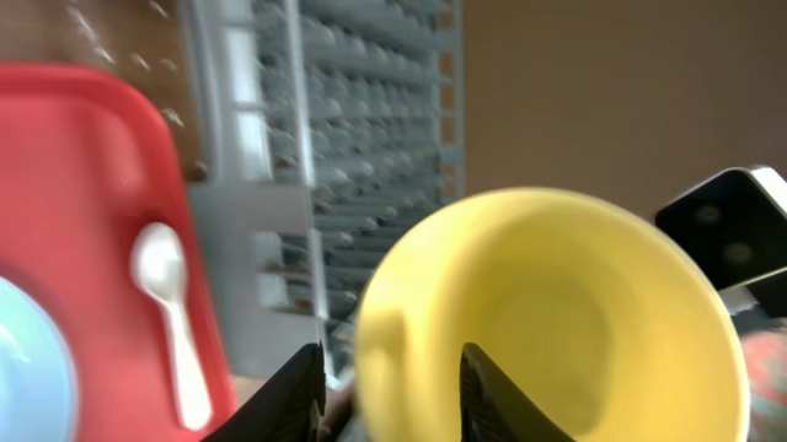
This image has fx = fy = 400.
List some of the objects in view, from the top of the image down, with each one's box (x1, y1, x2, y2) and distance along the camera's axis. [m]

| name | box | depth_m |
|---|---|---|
| gray dish rack | [181, 0, 464, 388] | 0.439 |
| red tray | [0, 65, 236, 442] | 0.225 |
| white spoon | [132, 222, 213, 431] | 0.254 |
| light blue plate | [0, 277, 77, 442] | 0.197 |

